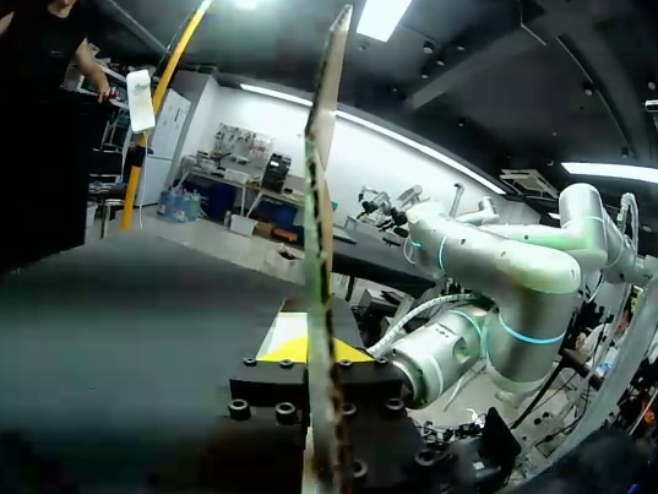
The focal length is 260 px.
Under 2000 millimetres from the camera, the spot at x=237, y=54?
No.
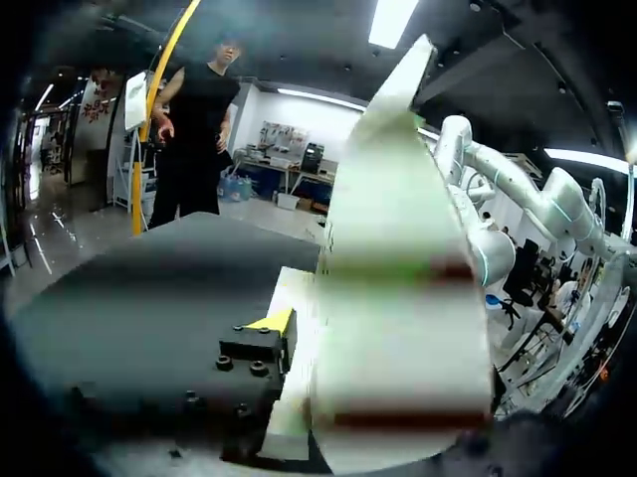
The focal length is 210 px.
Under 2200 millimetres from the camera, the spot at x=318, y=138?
No.
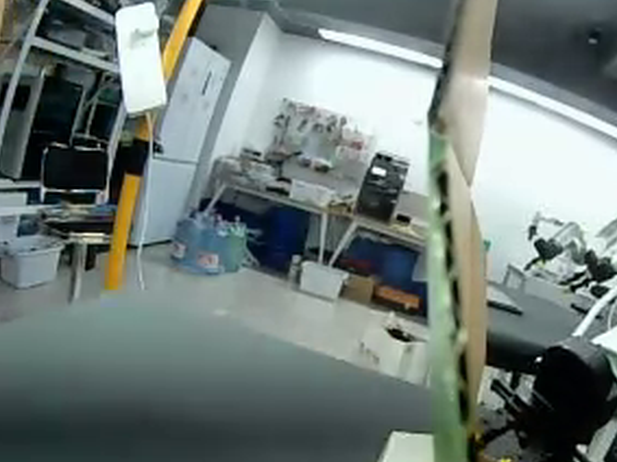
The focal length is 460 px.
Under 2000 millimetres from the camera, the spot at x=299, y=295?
No.
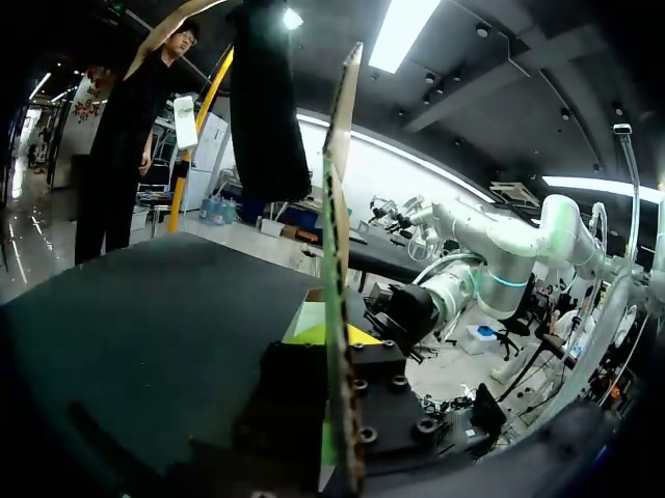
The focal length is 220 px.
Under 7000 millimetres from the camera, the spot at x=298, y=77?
Yes.
